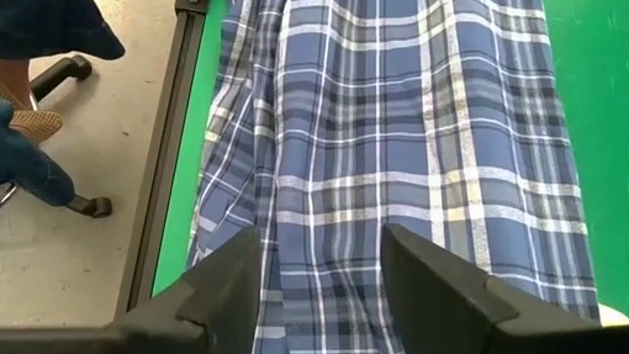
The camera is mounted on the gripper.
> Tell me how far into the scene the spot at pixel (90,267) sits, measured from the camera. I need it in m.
0.986
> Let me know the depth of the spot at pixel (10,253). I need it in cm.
95.9
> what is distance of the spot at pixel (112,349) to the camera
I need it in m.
0.032
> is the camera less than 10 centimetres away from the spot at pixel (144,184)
no
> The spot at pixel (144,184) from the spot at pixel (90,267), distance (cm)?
88.6
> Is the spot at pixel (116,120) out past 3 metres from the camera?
no
